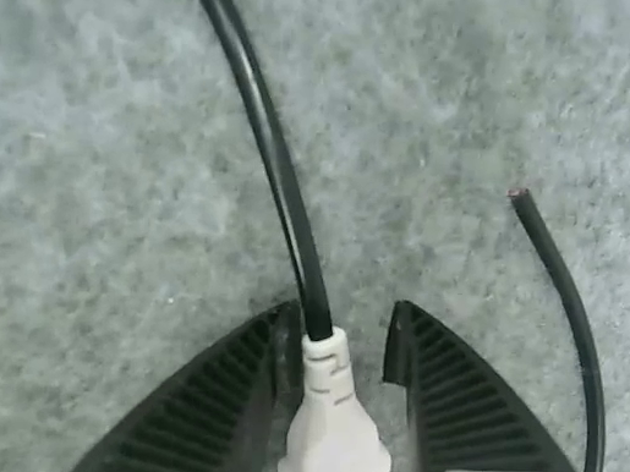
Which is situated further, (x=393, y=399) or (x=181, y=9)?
(x=393, y=399)

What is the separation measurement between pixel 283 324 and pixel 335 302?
0.054ft

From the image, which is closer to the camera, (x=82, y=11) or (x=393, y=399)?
(x=82, y=11)

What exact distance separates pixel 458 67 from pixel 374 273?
0.163 ft

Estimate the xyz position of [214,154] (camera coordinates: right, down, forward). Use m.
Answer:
(-0.019, -0.015, 0.105)

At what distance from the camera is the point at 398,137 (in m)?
0.12

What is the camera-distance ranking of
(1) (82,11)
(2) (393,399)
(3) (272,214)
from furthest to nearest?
(2) (393,399) → (3) (272,214) → (1) (82,11)

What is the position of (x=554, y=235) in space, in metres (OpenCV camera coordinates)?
(0.065, 0.000, 0.147)

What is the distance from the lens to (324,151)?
11.4 cm

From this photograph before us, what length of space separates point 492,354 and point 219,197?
87 millimetres

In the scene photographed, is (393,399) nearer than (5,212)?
No

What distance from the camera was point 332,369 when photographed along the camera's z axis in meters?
0.12

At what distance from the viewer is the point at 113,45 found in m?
0.09

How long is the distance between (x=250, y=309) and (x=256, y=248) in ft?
0.04

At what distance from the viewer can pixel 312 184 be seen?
0.11 meters

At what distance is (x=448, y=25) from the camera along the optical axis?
0.12 metres

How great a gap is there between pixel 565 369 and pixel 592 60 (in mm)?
89

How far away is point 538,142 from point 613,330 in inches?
2.82

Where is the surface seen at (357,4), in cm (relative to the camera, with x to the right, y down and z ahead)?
(0.8, -4.6, 10.8)

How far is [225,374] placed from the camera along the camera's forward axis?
10.1 centimetres

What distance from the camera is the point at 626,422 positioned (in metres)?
0.18

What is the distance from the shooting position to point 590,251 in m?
0.15

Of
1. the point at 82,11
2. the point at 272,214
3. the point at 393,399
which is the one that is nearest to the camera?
the point at 82,11
